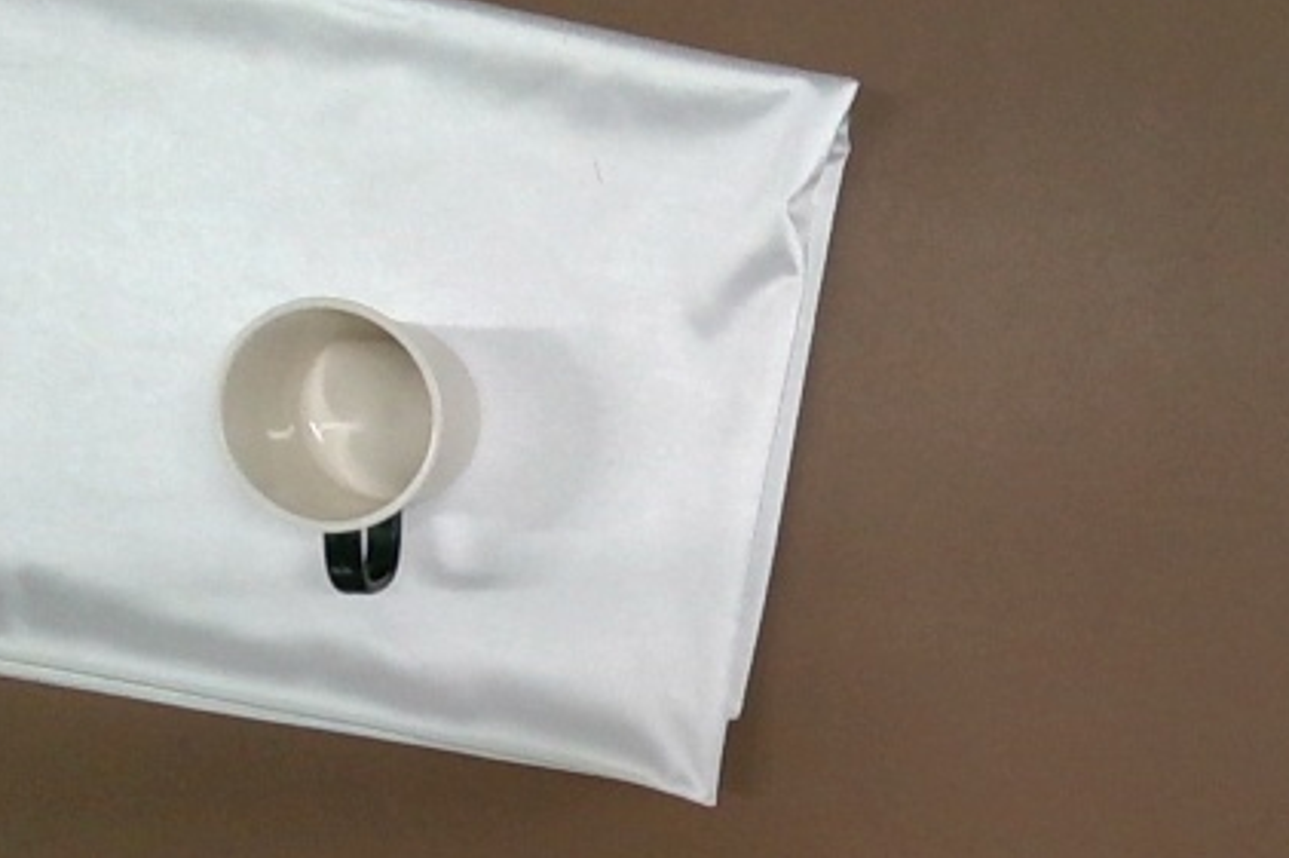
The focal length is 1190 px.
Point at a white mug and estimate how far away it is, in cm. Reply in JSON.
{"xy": [347, 406], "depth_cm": 56.7}
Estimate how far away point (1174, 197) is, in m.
0.568
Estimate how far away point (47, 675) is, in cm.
57.5
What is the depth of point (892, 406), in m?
0.577
